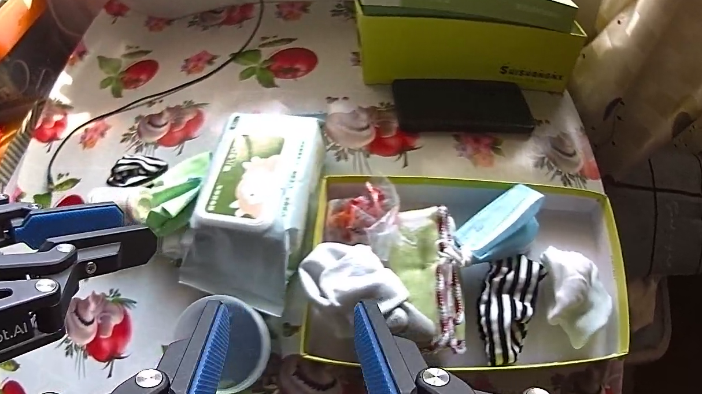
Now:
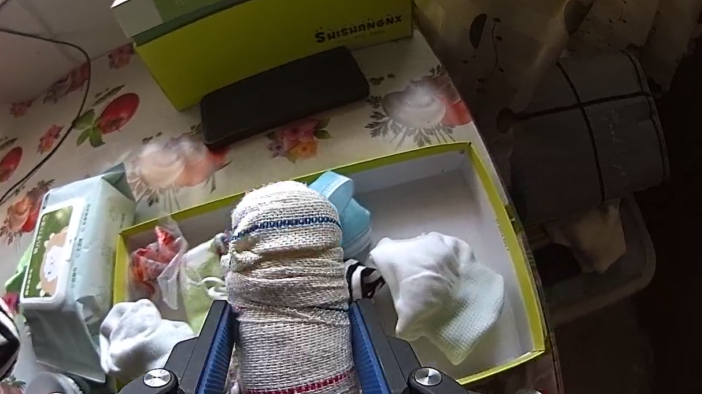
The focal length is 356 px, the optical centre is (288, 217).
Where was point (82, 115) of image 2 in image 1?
[245, 52]
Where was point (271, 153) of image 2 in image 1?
[457, 152]
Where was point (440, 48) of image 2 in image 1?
[581, 112]
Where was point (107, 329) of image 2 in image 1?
[314, 265]
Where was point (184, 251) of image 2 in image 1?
[396, 211]
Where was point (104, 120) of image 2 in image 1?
[274, 65]
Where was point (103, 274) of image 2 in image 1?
[305, 211]
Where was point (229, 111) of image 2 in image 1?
[422, 102]
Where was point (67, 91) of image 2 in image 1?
[221, 23]
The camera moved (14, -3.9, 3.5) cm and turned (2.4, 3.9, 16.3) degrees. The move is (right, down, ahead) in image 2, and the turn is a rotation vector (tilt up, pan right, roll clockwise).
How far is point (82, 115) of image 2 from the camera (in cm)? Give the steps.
Match in image 1: (245, 52)
Lens distortion: too large to triangulate
Depth by eye ≈ 43.1 cm
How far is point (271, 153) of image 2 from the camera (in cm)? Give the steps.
Match in image 1: (457, 152)
Lens distortion: too large to triangulate
Depth by eye ≈ 30.8 cm
